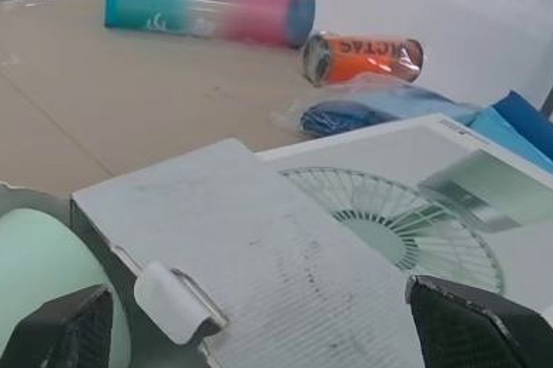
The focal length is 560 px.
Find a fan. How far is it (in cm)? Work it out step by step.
Location: (416, 233)
Endpoints: (295, 170), (504, 280)
Span in pixels = √((504 - 295)² + (280 - 170)²) = 236 px
Actual span ≈ 10.2 cm
Depth = focal length × actual span / span in pixels = 560 × 10.2 / 236 = 24.2 cm
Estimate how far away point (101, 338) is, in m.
0.097
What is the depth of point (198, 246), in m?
0.202
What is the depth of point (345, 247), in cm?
21.5
